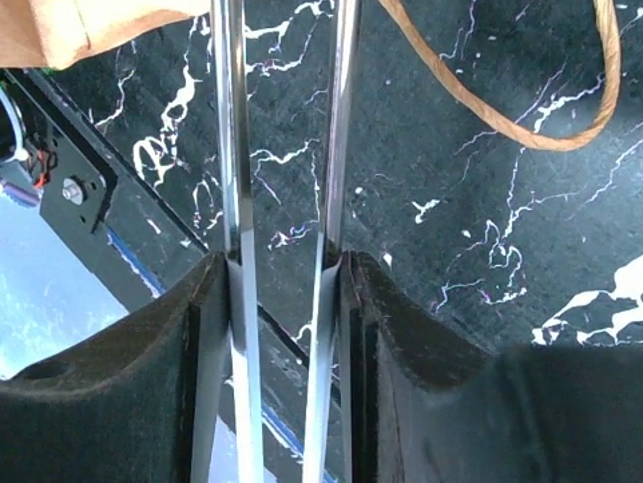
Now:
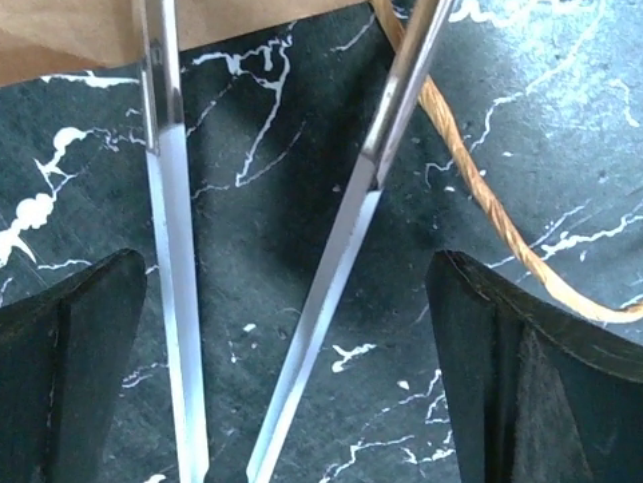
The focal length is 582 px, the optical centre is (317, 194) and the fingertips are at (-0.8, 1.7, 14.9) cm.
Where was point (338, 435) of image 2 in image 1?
[431, 277]
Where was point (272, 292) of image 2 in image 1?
[366, 162]
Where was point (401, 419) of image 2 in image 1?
[471, 264]
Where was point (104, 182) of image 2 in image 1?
[266, 97]
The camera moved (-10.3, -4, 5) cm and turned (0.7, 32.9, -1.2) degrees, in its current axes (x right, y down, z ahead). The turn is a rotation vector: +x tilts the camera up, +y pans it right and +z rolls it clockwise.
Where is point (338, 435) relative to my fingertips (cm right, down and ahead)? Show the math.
Same point in image 1: (431, 277)
Lens distortion: small
Without the rotation = (431, 277) rotated by (-0.7, -32.9, 1.2) degrees = (82, 288)
Parallax in x = 82 - 338 = -256 px
Pixels from centre = 82 - 317 = -235 px
Depth = (focal length · move right - pixels from centre · move ahead) / parallax = (582 · (-10.3) - (-235) · 5) / (-256) = (-5994.6 - (-1175)) / (-256) = -4819.6 / (-256) = 18.8 cm
Right of the camera = (x - centre x) · depth / focal length = (338 - 317) · 18.8 / 582 = 0.7 cm
Down from the camera = (y - centre y) · depth / focal length = (435 - 194) · 18.8 / 582 = 7.8 cm
Offset = (right, down, depth) - fingertips = (0.7, 7.8, 18.8) - (-0.8, 1.7, 14.9) = (1.5, 6.1, 3.9) cm
Between the fingers? no
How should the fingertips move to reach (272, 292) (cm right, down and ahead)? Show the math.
Same point in image 1: (366, 162)
Lens distortion: small
Without the rotation = (366, 162) rotated by (-0.7, -32.9, 1.2) degrees = (7, 163)
Parallax in x = 7 - 272 = -265 px
Pixels from centre = 7 - 317 = -310 px
Depth = (focal length · move right - pixels from centre · move ahead) / parallax = (582 · (-10.3) - (-310) · 5) / (-265) = (-5994.6 - (-1550)) / (-265) = -4444.6 / (-265) = 16.8 cm
Right of the camera = (x - centre x) · depth / focal length = (272 - 317) · 16.8 / 582 = -1.3 cm
Down from the camera = (y - centre y) · depth / focal length = (292 - 194) · 16.8 / 582 = 2.8 cm
Offset = (right, down, depth) - fingertips = (-1.3, 2.8, 16.8) - (-0.8, 1.7, 14.9) = (-0.5, 1.1, 1.9) cm
Between the fingers? no
